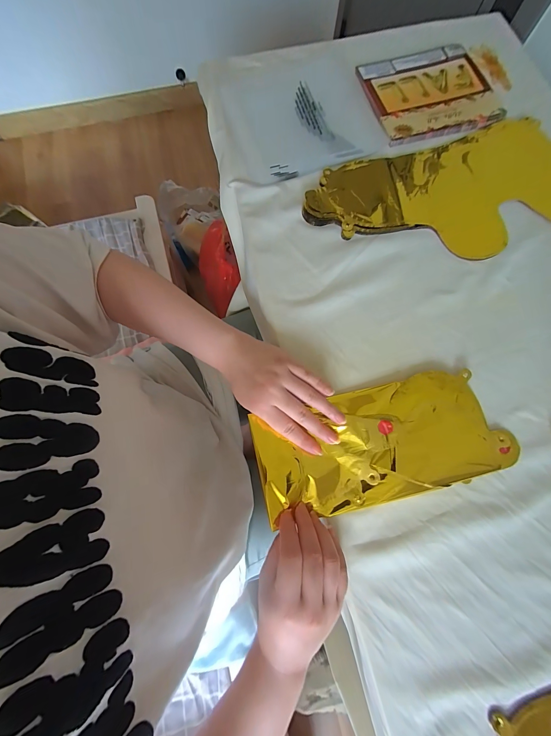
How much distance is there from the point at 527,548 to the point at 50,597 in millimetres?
424

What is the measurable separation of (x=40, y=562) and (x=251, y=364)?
0.736 ft

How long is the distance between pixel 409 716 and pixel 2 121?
2.221m

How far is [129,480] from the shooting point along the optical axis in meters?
0.243

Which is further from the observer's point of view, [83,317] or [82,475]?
[83,317]

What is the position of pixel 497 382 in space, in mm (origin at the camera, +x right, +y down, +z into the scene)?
(268, 16, 338)

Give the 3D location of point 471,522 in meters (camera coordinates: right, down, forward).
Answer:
(0.211, 0.165, 0.305)

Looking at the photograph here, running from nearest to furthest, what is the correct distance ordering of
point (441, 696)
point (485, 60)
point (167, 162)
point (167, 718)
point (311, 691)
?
point (441, 696), point (485, 60), point (167, 718), point (311, 691), point (167, 162)

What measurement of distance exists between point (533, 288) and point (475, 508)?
28.5 centimetres

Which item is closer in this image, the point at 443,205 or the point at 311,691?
the point at 443,205

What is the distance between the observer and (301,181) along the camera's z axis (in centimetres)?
39.8

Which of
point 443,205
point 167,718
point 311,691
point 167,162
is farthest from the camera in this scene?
point 167,162

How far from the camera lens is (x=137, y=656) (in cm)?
19.1

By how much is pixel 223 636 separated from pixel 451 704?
411 mm

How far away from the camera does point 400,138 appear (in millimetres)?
411

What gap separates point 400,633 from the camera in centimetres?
28.3

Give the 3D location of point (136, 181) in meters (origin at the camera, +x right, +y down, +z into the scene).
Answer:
(-0.770, -1.030, 1.504)

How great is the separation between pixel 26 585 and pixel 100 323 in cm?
27.1

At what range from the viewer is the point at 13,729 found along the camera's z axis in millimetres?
133

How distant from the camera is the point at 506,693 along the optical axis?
10.65 inches

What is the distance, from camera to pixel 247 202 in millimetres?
391

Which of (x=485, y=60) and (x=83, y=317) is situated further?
(x=485, y=60)

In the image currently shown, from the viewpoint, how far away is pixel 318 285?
1.204ft
